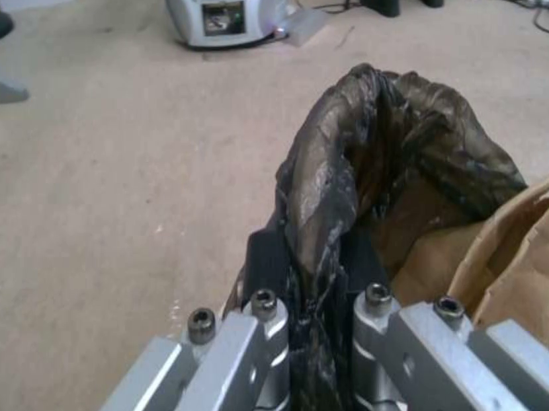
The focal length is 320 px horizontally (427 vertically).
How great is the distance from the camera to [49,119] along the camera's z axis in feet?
3.711

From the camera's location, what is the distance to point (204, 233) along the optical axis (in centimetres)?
79.1

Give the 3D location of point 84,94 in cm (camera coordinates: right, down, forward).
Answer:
(-72.2, -31.7, 122.9)

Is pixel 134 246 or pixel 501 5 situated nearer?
pixel 134 246

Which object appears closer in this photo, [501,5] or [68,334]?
[68,334]

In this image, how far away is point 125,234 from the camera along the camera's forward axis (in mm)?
797

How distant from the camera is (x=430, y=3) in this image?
171.8cm

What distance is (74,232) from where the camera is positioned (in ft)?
2.637

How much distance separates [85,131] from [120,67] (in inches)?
14.77

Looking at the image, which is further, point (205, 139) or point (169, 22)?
point (169, 22)

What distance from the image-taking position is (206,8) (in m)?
1.314

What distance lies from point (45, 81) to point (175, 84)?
54.5 cm

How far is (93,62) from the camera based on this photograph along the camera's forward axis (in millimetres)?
1396

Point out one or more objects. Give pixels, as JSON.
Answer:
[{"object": "tan paper", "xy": [514, 250]}, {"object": "bunched liner", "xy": [381, 145]}]

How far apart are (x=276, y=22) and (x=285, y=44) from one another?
88mm

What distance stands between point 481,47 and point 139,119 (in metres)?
1.410

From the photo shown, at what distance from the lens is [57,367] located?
0.602m

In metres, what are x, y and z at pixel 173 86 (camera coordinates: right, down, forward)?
(-0.385, -0.338, 1.241)
